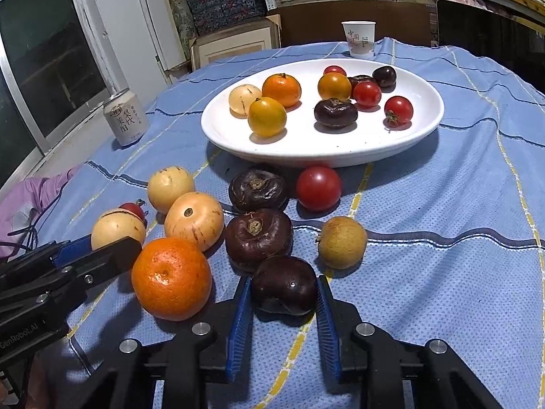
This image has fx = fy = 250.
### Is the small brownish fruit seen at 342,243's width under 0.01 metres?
No.

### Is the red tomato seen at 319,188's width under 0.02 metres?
No.

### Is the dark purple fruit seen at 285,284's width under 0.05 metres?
Yes.

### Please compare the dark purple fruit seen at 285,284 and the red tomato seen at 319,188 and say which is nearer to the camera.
The dark purple fruit.

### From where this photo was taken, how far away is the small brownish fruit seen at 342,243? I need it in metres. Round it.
0.12 metres.

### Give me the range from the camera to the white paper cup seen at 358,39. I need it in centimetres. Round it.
39 centimetres.

